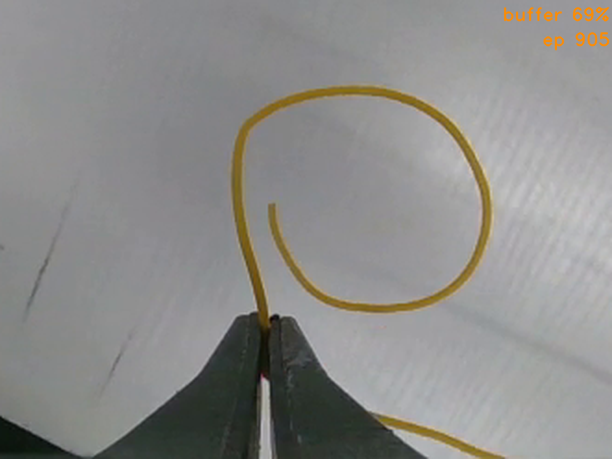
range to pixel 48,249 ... 0.284 meters
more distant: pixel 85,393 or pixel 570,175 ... pixel 85,393
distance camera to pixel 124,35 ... 0.262 meters
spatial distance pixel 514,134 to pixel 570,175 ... 0.023 meters
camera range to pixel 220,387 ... 0.104 meters
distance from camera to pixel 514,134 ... 0.249 meters
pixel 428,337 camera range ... 0.267 meters
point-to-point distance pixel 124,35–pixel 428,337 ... 0.154 meters
